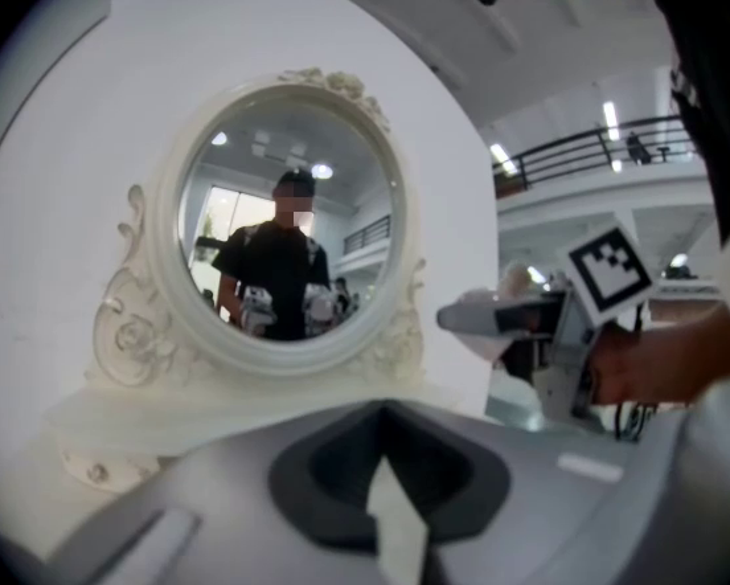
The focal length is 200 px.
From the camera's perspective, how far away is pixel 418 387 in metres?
0.457

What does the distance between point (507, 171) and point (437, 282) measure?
11.792 feet

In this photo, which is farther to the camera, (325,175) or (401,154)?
(401,154)

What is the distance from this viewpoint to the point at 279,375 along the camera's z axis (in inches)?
12.11

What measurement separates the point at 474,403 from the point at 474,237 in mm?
691

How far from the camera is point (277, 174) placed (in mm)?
347

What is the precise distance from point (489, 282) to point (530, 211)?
108.18 inches

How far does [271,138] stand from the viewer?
336 mm

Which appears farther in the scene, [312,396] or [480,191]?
[480,191]

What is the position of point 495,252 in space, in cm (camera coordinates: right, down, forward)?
(62.4, -20.2, 83.9)

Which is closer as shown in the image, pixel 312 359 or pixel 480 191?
pixel 312 359

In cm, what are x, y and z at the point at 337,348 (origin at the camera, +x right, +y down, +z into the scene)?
(-5.2, 10.5, 36.4)

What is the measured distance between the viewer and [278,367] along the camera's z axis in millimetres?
306

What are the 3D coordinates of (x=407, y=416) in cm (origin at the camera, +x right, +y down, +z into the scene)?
(1.9, 5.8, 8.2)

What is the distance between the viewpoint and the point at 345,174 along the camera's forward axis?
425mm

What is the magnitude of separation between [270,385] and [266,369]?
35 millimetres

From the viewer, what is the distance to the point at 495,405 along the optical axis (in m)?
1.947

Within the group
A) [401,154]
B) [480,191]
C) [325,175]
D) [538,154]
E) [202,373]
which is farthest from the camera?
[538,154]

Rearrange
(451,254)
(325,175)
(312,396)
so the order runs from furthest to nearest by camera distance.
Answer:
1. (451,254)
2. (325,175)
3. (312,396)

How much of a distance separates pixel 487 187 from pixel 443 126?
1.266 feet

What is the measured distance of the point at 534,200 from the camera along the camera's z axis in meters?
2.173

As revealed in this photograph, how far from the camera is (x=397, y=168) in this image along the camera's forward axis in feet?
1.504

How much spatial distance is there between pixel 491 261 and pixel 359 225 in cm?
68.8
